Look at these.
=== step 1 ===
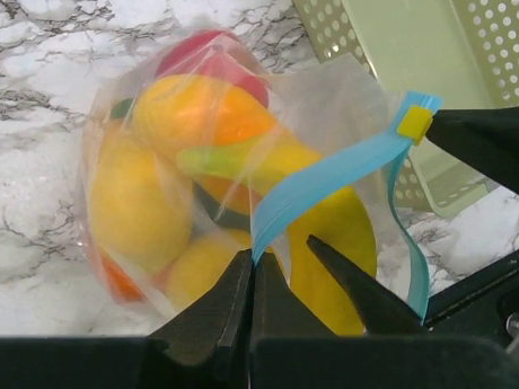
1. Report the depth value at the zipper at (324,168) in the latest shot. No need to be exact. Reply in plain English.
About 150 mm from the camera.
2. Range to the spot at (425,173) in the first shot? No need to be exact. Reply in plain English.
Looks like 473 mm.
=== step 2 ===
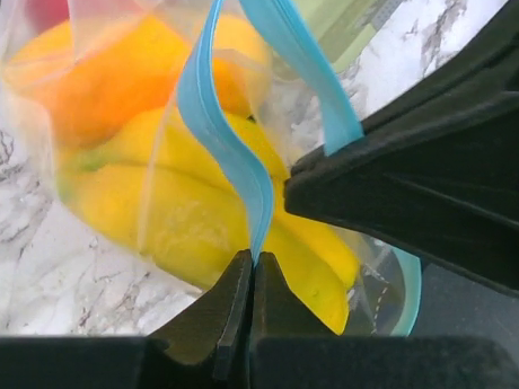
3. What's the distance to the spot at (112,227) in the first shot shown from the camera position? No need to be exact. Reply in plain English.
Depth: 246 mm.
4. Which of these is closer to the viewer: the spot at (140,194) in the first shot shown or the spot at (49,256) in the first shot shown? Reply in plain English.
Pretty sure it's the spot at (140,194) in the first shot shown.
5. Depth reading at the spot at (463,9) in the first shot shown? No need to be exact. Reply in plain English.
490 mm from the camera.
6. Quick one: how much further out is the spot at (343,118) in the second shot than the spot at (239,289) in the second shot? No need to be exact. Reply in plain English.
Approximately 24 mm.
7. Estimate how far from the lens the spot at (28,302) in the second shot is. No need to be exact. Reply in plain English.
I'd estimate 329 mm.
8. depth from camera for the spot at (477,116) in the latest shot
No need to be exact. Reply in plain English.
It's roughly 99 mm from the lens.
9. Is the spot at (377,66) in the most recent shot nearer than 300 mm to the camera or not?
no
